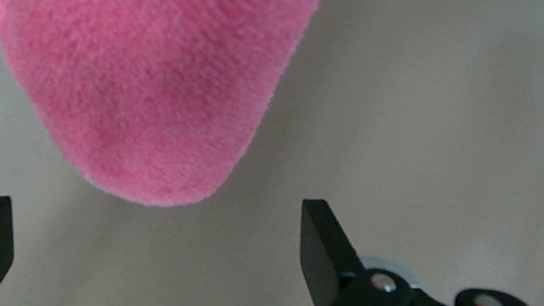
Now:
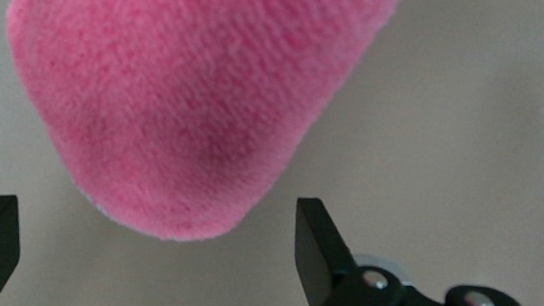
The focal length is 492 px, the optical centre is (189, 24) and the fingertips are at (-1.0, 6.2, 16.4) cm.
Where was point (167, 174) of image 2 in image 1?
[140, 141]
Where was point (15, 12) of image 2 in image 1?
out of view
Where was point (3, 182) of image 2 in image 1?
[7, 165]
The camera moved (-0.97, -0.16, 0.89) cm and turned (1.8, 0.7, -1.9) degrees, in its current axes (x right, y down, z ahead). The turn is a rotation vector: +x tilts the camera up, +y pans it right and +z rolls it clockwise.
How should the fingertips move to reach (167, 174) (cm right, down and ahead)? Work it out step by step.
Same point in image 1: (140, 141)
Lens distortion: small
With the camera's turn undone = (140, 141) rotated by (-1.8, -0.7, 1.9) degrees = (129, 156)
Disparity in x = 129 - 167 = -38 px
Pixels from centre = 129 - 189 = -60 px
Depth = (focal length · move right - pixels from centre · move ahead) / disparity = (492 · (-0.97) - (-60) · 0.89) / (-38) = (-477.24 - (-53.4)) / (-38) = -423.84 / (-38) = 11.2 cm
Right of the camera = (x - centre x) · depth / focal length = (167 - 189) · 11.2 / 492 = -0.5 cm
Down from the camera = (y - centre y) · depth / focal length = (174 - 24) · 11.2 / 492 = 3.4 cm
From the fingertips = (right, down, depth) - fingertips = (-0.5, 3.4, 11.2) - (-1.0, 6.2, 16.4) = (0.5, -2.8, -5.2) cm
Is that point where the fingertips would close? no
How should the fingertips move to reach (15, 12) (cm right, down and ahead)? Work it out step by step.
Same point in image 1: out of view, so can't triangulate
Estimated depth ≈ 14.6 cm
Right of the camera = (x - centre x) · depth / focal length = (15 - 189) · 14.6 / 492 = -5.2 cm
Down from the camera = (y - centre y) · depth / focal length = (12 - 24) · 14.6 / 492 = -0.4 cm
From the fingertips = (right, down, depth) - fingertips = (-5.2, -0.4, 14.6) - (-1.0, 6.2, 16.4) = (-4.2, -6.6, -1.8) cm
Is that point where the fingertips would close? no
